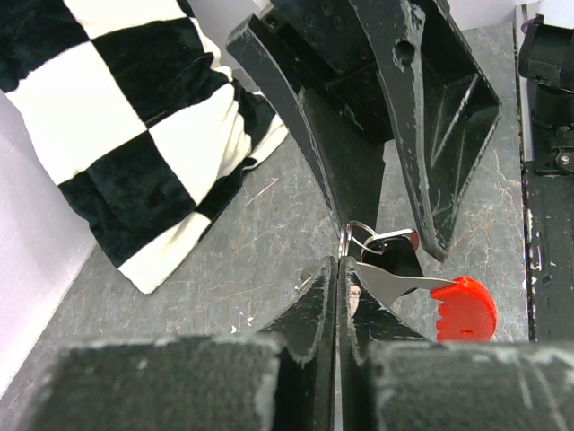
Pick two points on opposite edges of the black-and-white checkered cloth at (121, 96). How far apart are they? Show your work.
Actual span ≈ 30.2 cm
Edges: (38, 157), (204, 36)
Span in the image = √((204 - 38)² + (157 - 36)²) = 205 px
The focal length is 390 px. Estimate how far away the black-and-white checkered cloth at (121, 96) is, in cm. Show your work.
Depth = focal length · actual span / span in the image = 390 · 30.2 / 205 = 57.5 cm
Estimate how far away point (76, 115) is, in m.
0.532
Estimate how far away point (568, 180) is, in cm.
47.6
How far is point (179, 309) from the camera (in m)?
0.549
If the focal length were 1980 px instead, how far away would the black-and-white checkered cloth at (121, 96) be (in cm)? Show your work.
Depth = focal length · actual span / span in the image = 1980 · 30.2 / 205 = 291.7 cm
